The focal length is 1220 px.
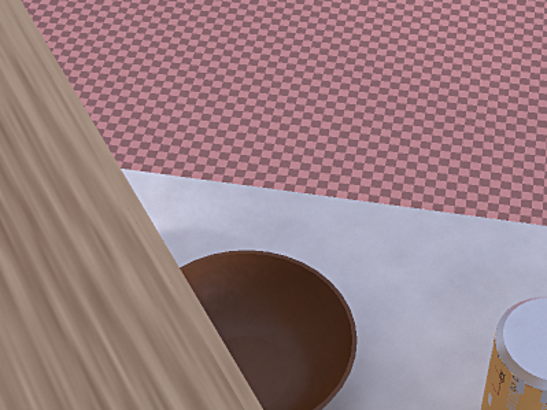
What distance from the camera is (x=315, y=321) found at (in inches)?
32.88

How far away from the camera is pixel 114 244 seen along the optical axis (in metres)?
0.33

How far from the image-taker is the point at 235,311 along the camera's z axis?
854mm

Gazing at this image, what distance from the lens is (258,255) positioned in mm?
845

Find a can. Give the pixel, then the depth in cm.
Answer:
(533,380), 68.2 cm

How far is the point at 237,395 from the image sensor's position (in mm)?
298

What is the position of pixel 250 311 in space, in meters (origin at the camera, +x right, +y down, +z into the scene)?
(-0.016, 0.074, 0.854)

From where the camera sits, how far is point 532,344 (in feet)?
2.28

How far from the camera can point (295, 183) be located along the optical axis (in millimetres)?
1781

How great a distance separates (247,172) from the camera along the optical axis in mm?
1797
